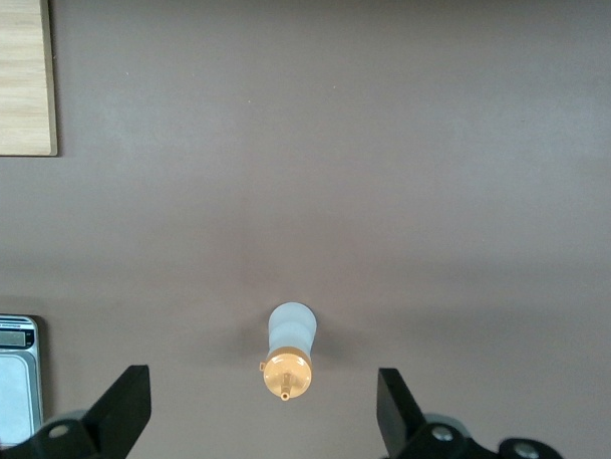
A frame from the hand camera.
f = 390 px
> Does the end effector have to travel left to line up with the bottle near (291, 350)? True or false?
False.
> Tell me the along-axis distance from the gripper's tips to the bottle near (291, 350). In inches, please. Number only.
10.3
